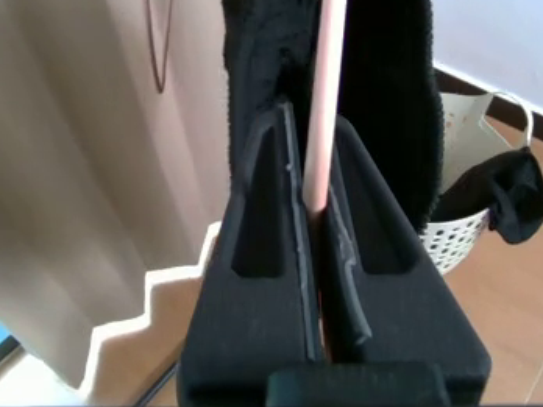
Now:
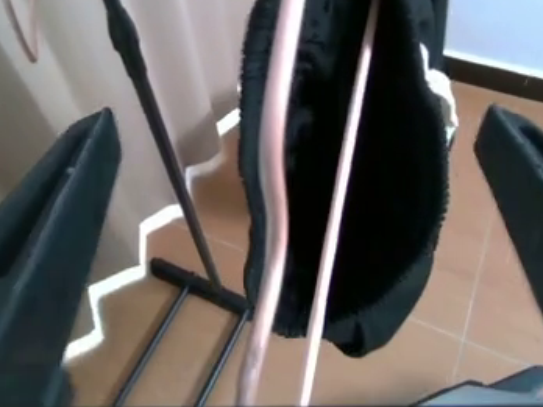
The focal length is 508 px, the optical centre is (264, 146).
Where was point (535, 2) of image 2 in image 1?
out of view
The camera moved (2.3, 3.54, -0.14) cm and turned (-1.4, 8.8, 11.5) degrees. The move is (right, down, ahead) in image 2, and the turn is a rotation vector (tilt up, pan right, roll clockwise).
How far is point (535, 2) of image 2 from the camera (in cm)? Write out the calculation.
Match in image 1: out of view, so can't triangulate
Depth by eye ~ 130.9 cm
